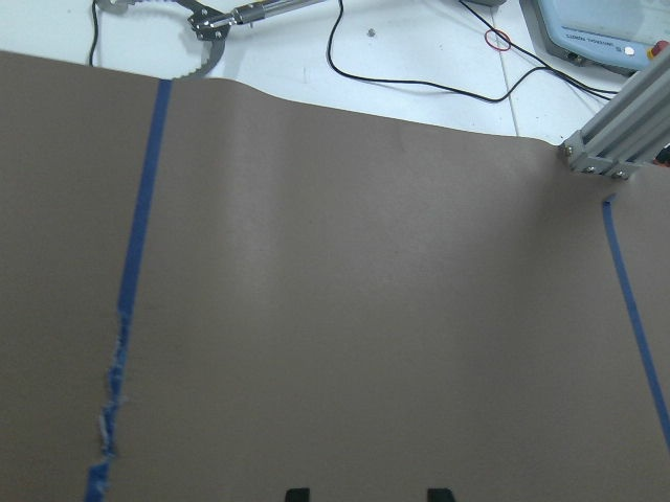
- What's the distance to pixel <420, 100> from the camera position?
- 0.607 metres
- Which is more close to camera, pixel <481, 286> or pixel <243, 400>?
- Pixel <243, 400>
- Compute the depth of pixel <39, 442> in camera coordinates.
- 0.269 metres
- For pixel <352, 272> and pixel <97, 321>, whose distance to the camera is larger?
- Pixel <352, 272>
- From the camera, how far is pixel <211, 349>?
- 0.313 metres
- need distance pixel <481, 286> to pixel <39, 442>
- 0.312 metres
